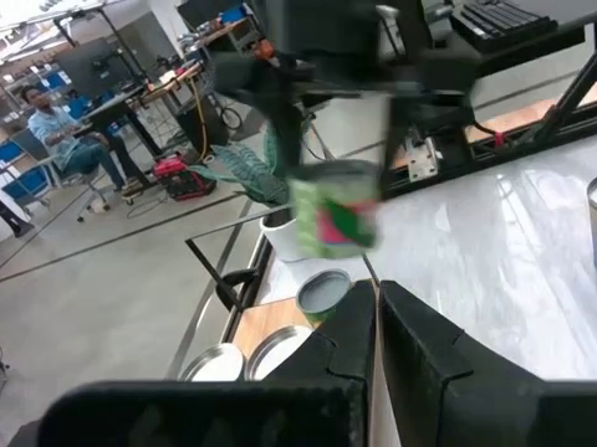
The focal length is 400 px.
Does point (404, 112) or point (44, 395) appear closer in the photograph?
point (404, 112)

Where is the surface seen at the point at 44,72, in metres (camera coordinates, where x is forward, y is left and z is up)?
(5.159, 3.037, 1.817)

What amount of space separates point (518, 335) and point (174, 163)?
146.15 inches

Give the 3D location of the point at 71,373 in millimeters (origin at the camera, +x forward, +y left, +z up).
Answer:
(2514, 1338, -893)

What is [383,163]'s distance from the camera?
0.274 metres

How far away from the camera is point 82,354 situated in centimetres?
263.8

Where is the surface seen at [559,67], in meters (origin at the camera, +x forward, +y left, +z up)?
(2.419, -1.674, 1.004)

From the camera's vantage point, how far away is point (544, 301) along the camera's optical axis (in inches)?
15.89

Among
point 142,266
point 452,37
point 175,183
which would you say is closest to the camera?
point 452,37

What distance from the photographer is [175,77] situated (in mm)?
4373

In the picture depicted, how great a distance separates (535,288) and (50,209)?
6324 mm

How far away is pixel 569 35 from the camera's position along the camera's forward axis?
2.694ft

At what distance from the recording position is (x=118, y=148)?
4.250m

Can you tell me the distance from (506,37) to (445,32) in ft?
0.719

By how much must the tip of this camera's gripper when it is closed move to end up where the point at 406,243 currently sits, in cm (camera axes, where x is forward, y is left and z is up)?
(48.0, -14.0, -1.1)

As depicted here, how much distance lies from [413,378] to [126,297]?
3.206 m

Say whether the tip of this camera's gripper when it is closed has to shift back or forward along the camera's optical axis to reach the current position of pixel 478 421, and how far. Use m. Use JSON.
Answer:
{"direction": "back", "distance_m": 0.063}

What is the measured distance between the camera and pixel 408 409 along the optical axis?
0.237ft

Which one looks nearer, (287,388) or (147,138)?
(287,388)

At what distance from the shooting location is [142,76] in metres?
4.334

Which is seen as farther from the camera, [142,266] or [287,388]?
[142,266]

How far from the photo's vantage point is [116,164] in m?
4.618

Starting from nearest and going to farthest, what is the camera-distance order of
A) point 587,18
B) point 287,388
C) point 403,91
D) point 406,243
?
1. point 287,388
2. point 403,91
3. point 406,243
4. point 587,18

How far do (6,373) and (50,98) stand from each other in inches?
123.29

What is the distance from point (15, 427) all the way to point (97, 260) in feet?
5.594

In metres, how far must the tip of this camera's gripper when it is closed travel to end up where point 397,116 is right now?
0.185

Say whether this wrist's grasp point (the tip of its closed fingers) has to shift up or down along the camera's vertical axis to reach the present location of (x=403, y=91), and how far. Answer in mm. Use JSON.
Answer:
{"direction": "up", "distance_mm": 104}
